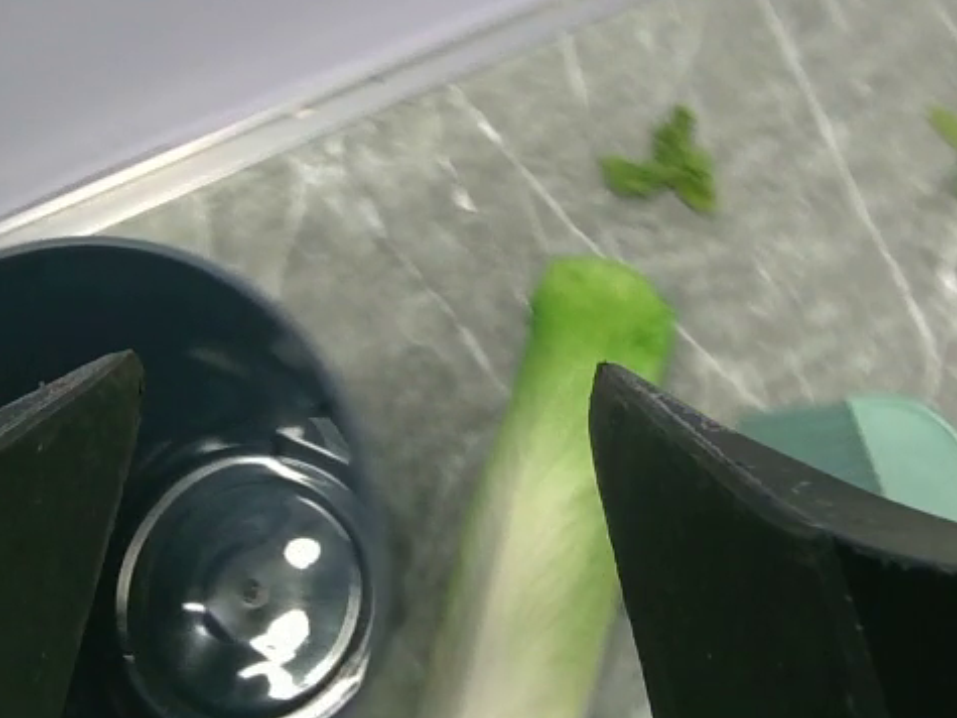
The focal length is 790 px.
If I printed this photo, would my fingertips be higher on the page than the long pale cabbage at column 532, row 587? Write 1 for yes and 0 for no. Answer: 1.
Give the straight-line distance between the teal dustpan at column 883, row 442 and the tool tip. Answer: Something like 15.8 inches.
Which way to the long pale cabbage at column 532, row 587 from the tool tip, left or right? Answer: Right, that's it.
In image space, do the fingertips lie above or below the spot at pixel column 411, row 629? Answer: The fingertips appear above the spot at pixel column 411, row 629 in the frame.
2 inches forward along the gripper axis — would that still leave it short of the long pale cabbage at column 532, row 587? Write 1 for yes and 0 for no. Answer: 0
